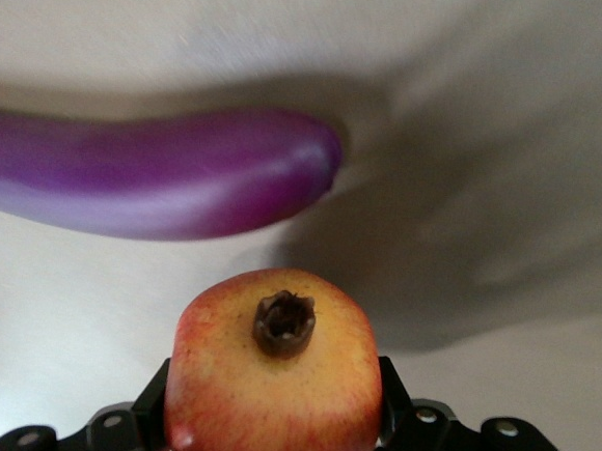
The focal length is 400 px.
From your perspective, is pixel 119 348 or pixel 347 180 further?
pixel 119 348

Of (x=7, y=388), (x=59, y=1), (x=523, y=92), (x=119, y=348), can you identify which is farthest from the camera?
(x=7, y=388)

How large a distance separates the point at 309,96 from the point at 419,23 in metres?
0.036

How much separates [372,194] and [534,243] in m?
0.052

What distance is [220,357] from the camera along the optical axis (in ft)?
0.385

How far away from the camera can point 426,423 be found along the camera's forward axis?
0.106 m

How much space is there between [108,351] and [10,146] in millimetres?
185

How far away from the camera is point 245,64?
0.398 feet

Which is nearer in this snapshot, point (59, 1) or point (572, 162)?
point (572, 162)

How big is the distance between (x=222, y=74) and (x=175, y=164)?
0.116ft

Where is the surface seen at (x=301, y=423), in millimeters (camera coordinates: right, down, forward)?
(0, 53, 108)

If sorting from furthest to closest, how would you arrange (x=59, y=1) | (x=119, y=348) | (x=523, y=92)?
(x=119, y=348), (x=59, y=1), (x=523, y=92)

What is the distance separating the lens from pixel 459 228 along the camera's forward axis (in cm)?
12.9

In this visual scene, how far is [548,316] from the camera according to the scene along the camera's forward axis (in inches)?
5.42

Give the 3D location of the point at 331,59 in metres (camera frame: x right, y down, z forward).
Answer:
(0.009, -0.046, 0.112)

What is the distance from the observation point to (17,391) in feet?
1.287

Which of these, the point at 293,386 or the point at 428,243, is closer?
the point at 293,386

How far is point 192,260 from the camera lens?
0.605ft

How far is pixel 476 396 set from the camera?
17.5cm

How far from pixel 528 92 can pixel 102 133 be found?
0.406ft

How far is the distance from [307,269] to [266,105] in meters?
0.068

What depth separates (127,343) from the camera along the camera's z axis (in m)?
0.256

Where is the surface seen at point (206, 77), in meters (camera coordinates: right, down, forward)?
(-0.030, -0.047, 0.128)
